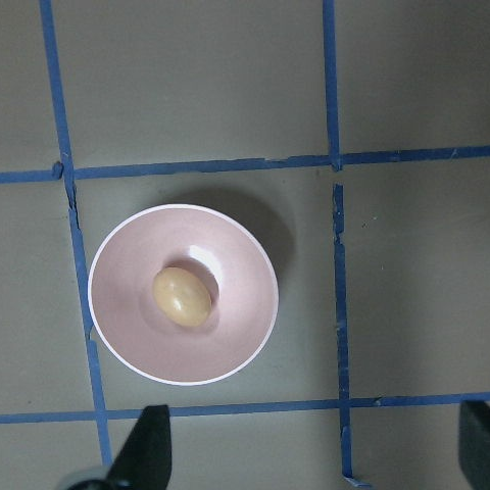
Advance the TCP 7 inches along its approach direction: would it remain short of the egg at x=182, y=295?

yes

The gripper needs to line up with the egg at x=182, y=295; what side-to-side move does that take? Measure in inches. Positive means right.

-3.7

